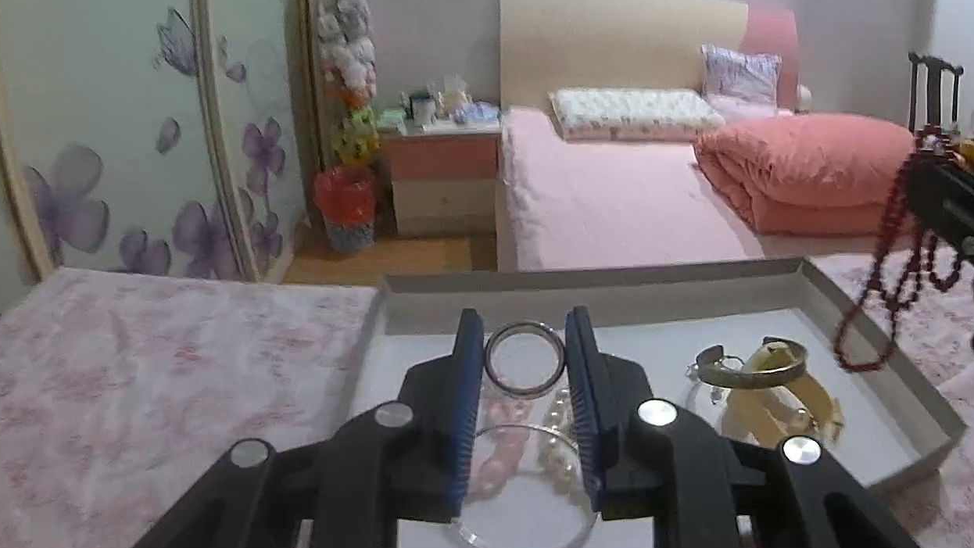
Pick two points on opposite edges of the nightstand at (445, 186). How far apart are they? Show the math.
Actual span ≈ 47.1 cm
Edge pixels: (441, 121), (448, 233)
Apparent span = sqrt((448 - 441)^2 + (233 - 121)^2) = 112 px
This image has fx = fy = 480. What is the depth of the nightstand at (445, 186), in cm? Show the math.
Distance from the camera = focal length * actual span / apparent span = 480 * 47.1 / 112 = 201.9 cm
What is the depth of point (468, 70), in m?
2.094
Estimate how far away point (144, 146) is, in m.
0.923
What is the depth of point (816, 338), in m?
0.295
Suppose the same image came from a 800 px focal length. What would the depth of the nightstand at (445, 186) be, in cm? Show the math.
Distance from the camera = focal length * actual span / apparent span = 800 * 47.1 / 112 = 336.4 cm
